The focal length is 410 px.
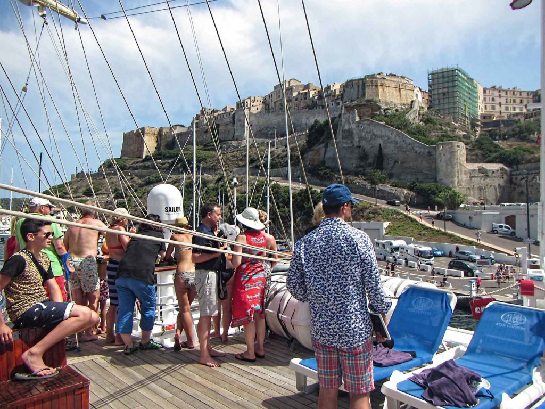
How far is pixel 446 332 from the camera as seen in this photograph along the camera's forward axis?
376 centimetres

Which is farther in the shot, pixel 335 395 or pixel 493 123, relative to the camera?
pixel 493 123

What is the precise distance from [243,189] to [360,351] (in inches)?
1925

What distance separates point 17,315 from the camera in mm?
2322

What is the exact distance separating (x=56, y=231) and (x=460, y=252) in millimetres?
26934

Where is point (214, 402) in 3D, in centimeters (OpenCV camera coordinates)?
(-39, 133, 277)

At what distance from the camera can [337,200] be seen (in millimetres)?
2105

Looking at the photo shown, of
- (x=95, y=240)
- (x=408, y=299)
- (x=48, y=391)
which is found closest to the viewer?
(x=48, y=391)

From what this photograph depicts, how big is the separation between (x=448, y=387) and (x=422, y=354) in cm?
69

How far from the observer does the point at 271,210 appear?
37.1m

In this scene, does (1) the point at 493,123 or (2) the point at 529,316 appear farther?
(1) the point at 493,123

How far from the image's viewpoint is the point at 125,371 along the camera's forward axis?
331 centimetres

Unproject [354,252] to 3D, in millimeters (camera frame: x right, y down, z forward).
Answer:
(389, 227, 1969)

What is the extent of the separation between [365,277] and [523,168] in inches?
1990

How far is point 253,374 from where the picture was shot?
3271mm

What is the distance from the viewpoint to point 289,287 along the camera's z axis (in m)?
2.20

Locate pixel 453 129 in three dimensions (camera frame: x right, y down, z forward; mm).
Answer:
(25310, -10444, 57781)

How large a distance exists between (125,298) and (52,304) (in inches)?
51.4

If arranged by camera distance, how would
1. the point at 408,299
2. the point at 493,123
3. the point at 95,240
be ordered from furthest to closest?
the point at 493,123, the point at 95,240, the point at 408,299

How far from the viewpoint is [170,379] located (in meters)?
3.16

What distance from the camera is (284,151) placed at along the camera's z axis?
5931 centimetres

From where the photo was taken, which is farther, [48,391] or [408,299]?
[408,299]

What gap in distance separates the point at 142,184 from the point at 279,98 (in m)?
30.2
